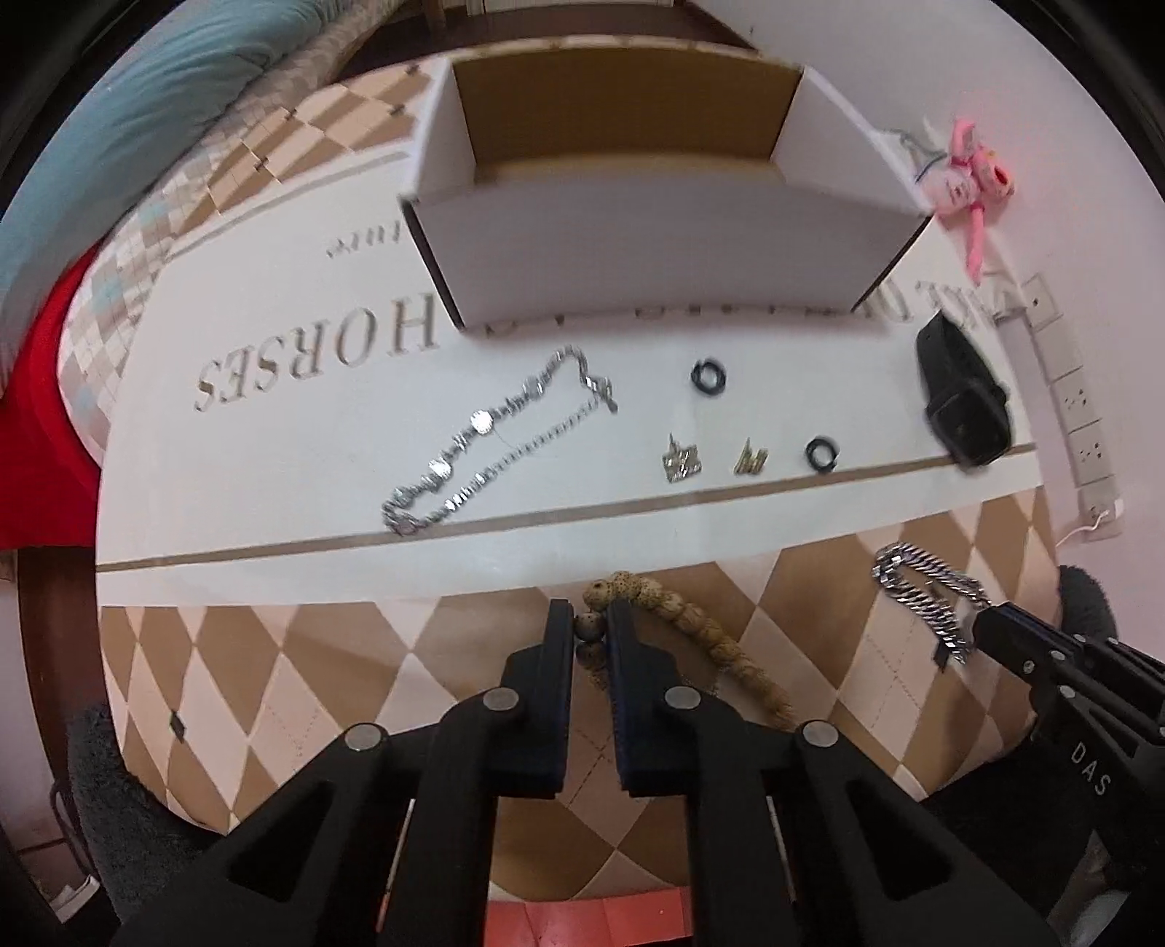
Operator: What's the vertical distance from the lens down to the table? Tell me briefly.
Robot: The camera is at 15 centimetres.
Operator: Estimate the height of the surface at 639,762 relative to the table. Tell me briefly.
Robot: It's 7 centimetres up.
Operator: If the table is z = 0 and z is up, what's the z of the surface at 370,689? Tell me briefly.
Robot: Its height is 0 centimetres.
